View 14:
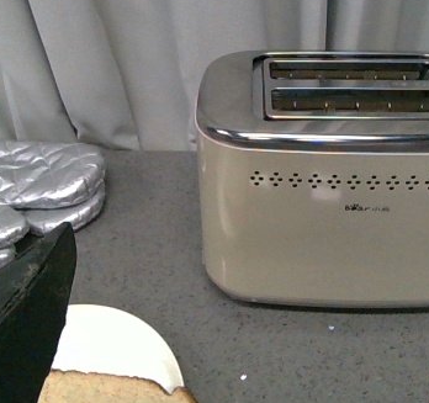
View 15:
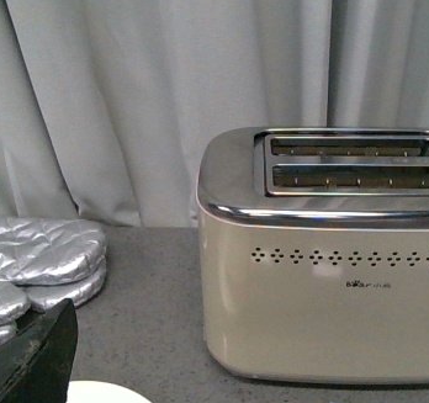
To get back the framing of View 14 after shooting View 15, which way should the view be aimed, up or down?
down
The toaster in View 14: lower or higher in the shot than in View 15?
higher
